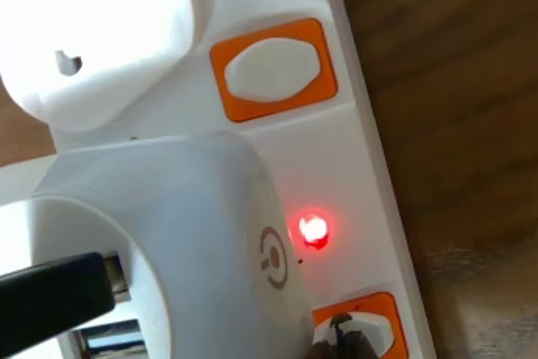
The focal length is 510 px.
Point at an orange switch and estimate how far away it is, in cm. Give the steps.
Location: (275, 74)
Edges: (217, 85), (330, 55)
Size in pixels = sqrt((330 - 217)**2 + (85 - 55)**2) = 117 px
Physical size ~ 2.3 cm
Distance from the camera = focal length * physical size / size in pixels = 510 * 2.3 / 117 = 10.0 cm
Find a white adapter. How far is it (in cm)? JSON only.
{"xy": [162, 203], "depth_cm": 7.1}
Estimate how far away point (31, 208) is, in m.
0.075
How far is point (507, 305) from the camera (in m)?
0.114
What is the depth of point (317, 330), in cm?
10.0
